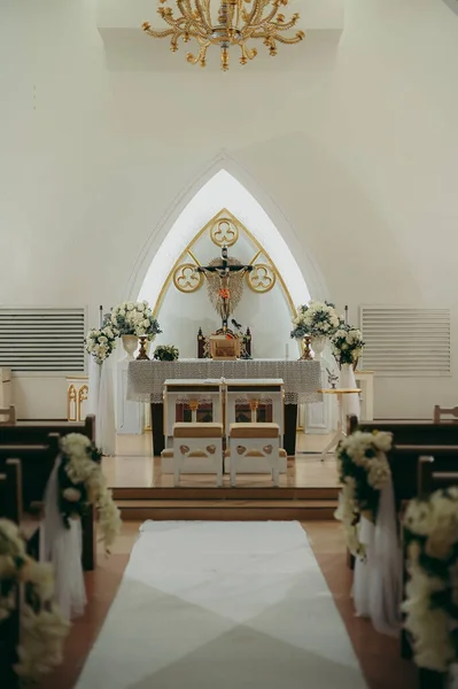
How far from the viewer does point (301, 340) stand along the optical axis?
1013 cm

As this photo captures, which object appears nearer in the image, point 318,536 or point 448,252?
point 318,536

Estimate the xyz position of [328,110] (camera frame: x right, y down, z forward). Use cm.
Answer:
(136, -318, 1173)

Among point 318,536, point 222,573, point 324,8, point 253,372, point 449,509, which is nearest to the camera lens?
point 449,509

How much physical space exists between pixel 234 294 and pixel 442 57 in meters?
4.29

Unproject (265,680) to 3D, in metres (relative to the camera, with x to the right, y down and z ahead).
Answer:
(0.16, 1.45, 3.73)

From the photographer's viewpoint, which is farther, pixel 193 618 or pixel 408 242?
pixel 408 242

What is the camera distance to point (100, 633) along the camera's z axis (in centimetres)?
434

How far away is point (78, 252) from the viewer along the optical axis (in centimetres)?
1178

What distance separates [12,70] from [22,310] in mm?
3272

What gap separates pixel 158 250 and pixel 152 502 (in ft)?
18.4

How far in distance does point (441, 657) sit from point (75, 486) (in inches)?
86.5

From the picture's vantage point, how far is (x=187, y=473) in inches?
319

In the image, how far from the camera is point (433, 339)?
11.9 m

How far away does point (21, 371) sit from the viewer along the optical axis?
12000 millimetres

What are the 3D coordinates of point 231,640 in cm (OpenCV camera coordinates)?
(1, 145, 424)

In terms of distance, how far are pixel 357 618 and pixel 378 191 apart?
8101 millimetres

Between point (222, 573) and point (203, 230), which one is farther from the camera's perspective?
point (203, 230)

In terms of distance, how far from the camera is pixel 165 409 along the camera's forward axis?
853 cm

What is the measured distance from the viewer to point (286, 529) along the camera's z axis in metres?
6.61

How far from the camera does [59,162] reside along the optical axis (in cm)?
1173

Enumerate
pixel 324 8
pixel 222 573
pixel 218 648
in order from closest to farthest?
1. pixel 218 648
2. pixel 222 573
3. pixel 324 8

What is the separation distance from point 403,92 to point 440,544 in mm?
9879
